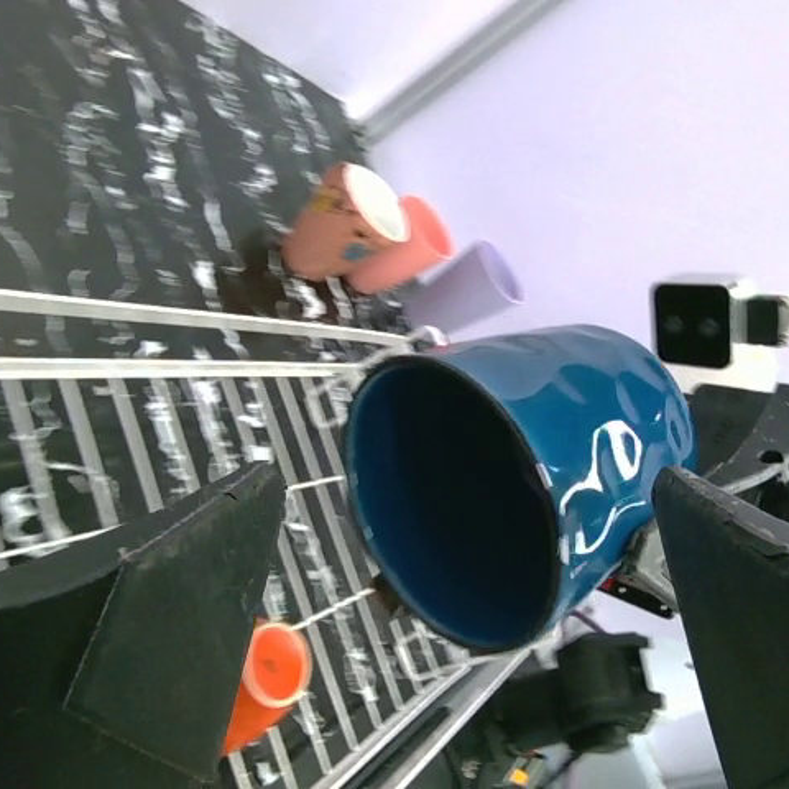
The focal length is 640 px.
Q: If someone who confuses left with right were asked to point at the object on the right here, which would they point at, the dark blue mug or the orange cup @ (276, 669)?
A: The orange cup
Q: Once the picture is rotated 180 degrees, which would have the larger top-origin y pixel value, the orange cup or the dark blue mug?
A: The dark blue mug
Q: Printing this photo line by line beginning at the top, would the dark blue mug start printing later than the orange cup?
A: No
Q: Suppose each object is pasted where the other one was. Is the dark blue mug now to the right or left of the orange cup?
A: Left
